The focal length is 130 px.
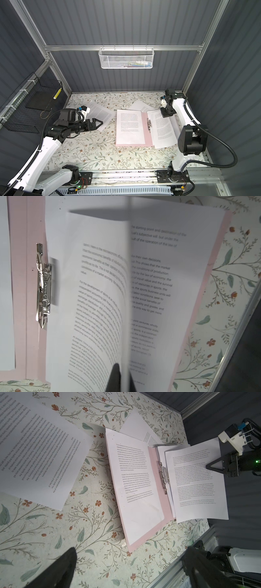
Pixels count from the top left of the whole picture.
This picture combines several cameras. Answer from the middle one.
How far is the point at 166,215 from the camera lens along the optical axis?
6.32 inches

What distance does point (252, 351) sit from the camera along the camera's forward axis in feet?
0.998

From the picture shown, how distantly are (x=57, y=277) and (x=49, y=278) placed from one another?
0.038ft

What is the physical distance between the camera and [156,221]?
0.534 feet

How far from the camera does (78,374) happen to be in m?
0.213

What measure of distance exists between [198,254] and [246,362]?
0.954 ft

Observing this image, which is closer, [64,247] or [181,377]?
[64,247]

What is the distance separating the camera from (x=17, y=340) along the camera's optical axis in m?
0.217

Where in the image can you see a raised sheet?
(98, 303)

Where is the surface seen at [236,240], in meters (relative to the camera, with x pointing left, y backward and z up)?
(-0.170, -0.228, 0.082)

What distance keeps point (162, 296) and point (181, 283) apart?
0.030m

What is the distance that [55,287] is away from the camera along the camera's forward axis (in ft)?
0.638

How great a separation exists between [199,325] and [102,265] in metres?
0.211

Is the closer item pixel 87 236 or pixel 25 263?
pixel 87 236

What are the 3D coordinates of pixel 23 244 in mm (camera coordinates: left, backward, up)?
(157, -186, 67)

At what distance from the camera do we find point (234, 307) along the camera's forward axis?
10.20 inches

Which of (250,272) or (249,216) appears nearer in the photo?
(249,216)

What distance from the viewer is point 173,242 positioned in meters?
0.167
